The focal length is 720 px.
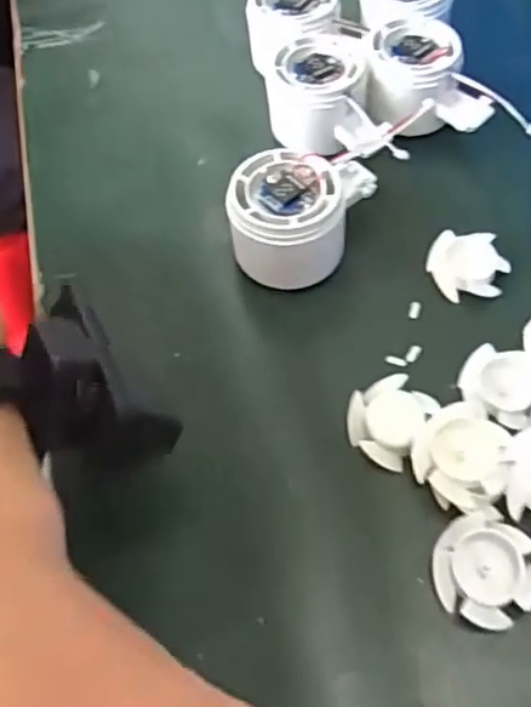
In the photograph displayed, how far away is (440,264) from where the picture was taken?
374 mm

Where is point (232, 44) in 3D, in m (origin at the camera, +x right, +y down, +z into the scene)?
(-0.024, -0.223, 0.493)

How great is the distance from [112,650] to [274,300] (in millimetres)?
205

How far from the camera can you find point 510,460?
305 mm

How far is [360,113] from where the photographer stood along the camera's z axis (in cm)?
38.2

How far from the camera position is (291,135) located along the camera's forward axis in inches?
15.98

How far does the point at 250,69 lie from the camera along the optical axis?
471mm

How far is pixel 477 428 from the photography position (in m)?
0.310

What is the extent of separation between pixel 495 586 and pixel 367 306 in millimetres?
146

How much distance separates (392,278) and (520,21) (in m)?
0.238

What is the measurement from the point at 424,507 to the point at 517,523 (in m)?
0.039

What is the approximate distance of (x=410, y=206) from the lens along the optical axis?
40.8cm

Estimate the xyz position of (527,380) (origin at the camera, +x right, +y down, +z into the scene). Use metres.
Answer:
(0.125, 0.011, 0.334)

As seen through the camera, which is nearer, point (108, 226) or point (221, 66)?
point (108, 226)

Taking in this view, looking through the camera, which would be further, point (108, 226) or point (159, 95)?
point (159, 95)

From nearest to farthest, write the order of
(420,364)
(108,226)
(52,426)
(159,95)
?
(52,426), (420,364), (108,226), (159,95)

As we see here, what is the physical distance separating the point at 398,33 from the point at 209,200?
153 mm

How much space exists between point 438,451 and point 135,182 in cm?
23.7

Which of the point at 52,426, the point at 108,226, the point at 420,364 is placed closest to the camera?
the point at 52,426

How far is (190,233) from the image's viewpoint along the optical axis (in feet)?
1.324

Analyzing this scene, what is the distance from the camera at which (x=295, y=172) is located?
356 mm

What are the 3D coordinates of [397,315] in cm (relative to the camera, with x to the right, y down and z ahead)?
(6.9, -2.1, 36.8)
